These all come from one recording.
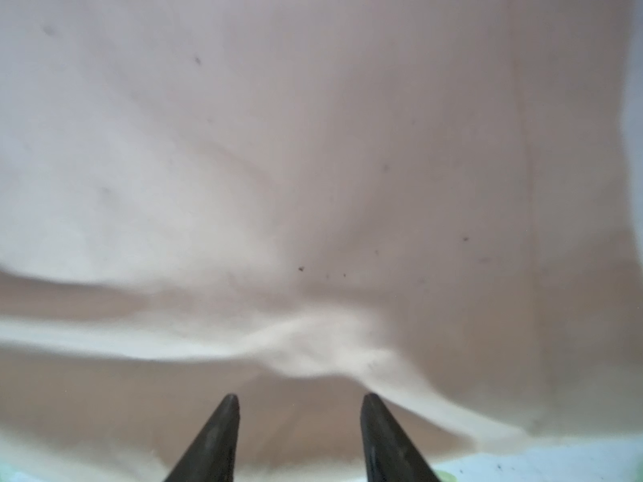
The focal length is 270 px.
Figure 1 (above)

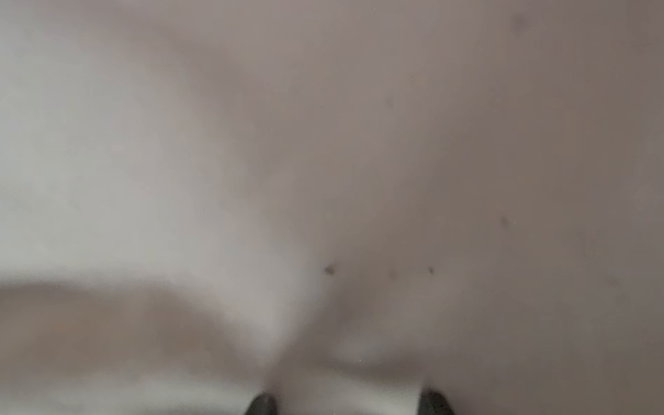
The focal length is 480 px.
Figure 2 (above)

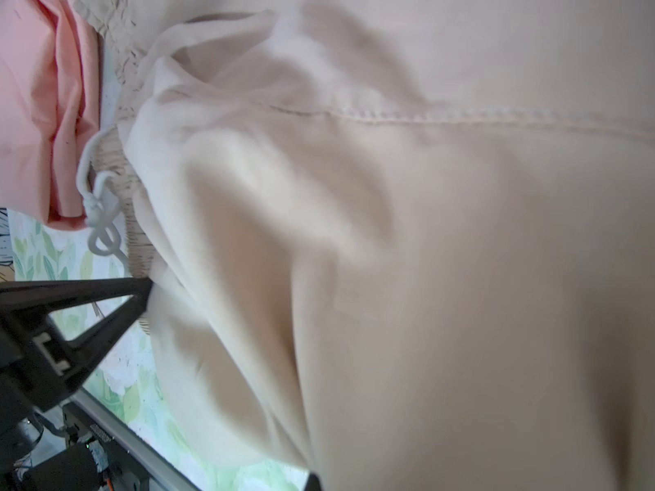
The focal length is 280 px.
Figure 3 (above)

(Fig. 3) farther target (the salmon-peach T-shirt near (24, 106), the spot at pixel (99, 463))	The spot at pixel (99, 463)
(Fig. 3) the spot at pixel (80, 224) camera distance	11.9 inches
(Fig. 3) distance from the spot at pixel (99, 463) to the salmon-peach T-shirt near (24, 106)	14.9 inches
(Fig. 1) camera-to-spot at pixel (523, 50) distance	3.4 inches
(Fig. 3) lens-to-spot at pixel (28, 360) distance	6.3 inches
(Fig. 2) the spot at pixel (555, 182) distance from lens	3.0 inches
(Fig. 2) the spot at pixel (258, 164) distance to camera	3.2 inches
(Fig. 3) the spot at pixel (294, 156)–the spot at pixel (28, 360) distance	7.4 inches
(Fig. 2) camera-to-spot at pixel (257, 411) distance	3.5 inches
